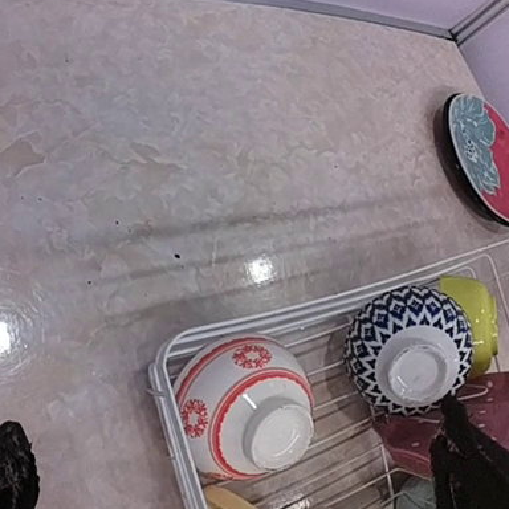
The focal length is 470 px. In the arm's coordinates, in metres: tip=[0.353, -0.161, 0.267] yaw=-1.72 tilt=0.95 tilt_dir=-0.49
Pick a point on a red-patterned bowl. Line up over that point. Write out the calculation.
Red-patterned bowl: pixel (244, 398)
Spot straight below the gripper: (78, 420)
Offset right in the picture ≈ 0.090 m
Offset up in the picture ≈ 0.018 m
Picture right, in the arm's axes = (cos(yaw), sin(yaw)) = (cos(-1.72), sin(-1.72)) = (-0.149, -0.989)
Picture up, in the arm's axes = (-sin(yaw), cos(yaw)) = (0.989, -0.149)
Move = offset right × picture right + offset up × picture up = 0.090 × (-0.149, -0.989) + 0.018 × (0.989, -0.149) = (0.004, -0.092) m
New position = tip + move = (0.353, -0.161) + (0.004, -0.092) = (0.357, -0.253) m
Length of the move = √(0.004² + (-0.092)²) = 0.092 m
Lined up before the move (within 0.02 m)? 0.092 ≥ 0.02, so no
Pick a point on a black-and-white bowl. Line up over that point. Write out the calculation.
Black-and-white bowl: pixel (410, 341)
Spot straight below the gripper: (78, 420)
Offset right in the picture ≈ 0.224 m
Offset up in the picture ≈ 0.053 m
Picture right, in the arm's axes = (cos(yaw), sin(yaw)) = (cos(-1.72), sin(-1.72)) = (-0.149, -0.989)
Picture up, in the arm's axes = (-sin(yaw), cos(yaw)) = (0.989, -0.149)
Move = offset right × picture right + offset up × picture up = 0.224 × (-0.149, -0.989) + 0.053 × (0.989, -0.149) = (0.019, -0.229) m
New position = tip + move = (0.353, -0.161) + (0.019, -0.229) = (0.372, -0.390) m
Length of the move = √(0.019² + (-0.229)²) = 0.230 m
Lined up before the move (within 0.02 m)? 0.230 ≥ 0.02, so no
